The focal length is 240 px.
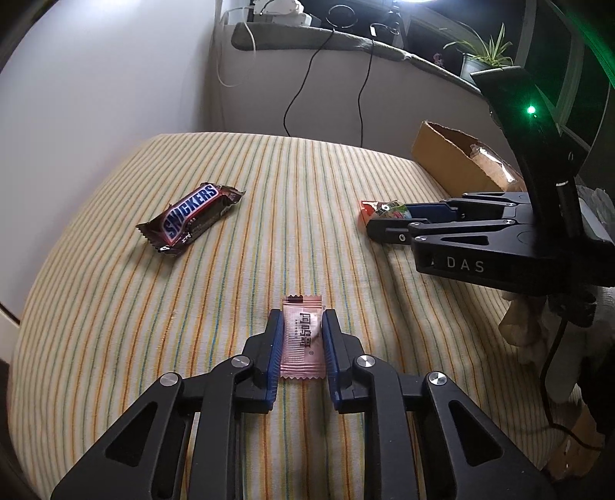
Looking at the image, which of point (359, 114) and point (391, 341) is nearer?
point (391, 341)

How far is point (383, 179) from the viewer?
24.8 centimetres

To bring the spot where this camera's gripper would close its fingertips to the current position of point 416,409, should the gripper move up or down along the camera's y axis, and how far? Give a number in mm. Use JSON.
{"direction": "down", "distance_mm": 20}

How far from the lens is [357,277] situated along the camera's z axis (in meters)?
0.153

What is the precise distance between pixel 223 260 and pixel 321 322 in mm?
72

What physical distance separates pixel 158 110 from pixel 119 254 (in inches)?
11.89

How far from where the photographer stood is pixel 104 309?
10.6 cm

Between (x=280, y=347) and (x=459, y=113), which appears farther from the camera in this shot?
(x=459, y=113)

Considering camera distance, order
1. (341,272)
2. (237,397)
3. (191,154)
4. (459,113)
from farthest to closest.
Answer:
1. (459,113)
2. (191,154)
3. (341,272)
4. (237,397)

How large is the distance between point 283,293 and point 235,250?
4.5 cm

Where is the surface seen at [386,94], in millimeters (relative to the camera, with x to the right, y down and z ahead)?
(210, -409, 471)

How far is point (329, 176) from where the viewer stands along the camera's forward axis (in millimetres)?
229

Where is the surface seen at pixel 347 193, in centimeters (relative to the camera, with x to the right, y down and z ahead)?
(4.2, -5.9, 21.6)

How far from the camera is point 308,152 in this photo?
0.847ft

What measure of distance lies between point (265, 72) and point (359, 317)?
56.9 cm

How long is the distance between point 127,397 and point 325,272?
0.142 m

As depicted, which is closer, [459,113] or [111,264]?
[111,264]

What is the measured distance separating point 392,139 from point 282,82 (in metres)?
0.332

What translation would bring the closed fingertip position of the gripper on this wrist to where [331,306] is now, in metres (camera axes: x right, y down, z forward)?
(0.017, -0.005, 0.006)

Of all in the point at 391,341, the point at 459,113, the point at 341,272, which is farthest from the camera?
the point at 459,113

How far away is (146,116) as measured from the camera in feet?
0.842

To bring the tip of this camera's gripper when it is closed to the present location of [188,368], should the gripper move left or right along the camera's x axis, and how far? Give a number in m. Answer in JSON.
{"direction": "left", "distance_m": 0.057}

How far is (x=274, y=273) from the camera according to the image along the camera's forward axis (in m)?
0.146

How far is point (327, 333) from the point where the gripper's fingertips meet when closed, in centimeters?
3.0

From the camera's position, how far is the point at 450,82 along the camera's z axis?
0.415 meters

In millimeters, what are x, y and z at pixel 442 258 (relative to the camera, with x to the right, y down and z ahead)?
(66, 1, 99)

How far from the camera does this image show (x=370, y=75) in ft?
1.429
